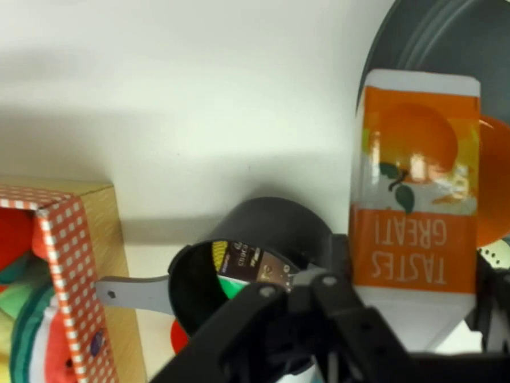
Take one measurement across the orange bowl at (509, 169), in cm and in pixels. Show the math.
True size ≈ 5.6 cm
Edges: (506, 235), (509, 126)
Apparent size = √((509 - 506)² + (235 - 126)²) = 109 px
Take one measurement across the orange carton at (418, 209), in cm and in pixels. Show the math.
True size ≈ 4.2 cm
Edges: (350, 208), (476, 211)
Apparent size = √((476 - 350)² + (211 - 208)²) = 126 px
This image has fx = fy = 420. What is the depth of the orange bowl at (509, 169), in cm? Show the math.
Distance from the camera = focal length · true size / apparent size = 420 · 5.6 / 109 = 21.6 cm
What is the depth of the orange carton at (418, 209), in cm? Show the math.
Distance from the camera = focal length · true size / apparent size = 420 · 4.2 / 126 = 14.0 cm
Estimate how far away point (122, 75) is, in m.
0.33
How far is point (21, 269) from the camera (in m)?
0.31
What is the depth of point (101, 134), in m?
0.35
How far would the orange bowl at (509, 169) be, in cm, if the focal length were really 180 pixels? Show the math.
Distance from the camera = focal length · true size / apparent size = 180 · 5.6 / 109 = 9.2 cm
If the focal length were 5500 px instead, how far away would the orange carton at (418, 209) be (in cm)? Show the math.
Distance from the camera = focal length · true size / apparent size = 5500 · 4.2 / 126 = 183.3 cm
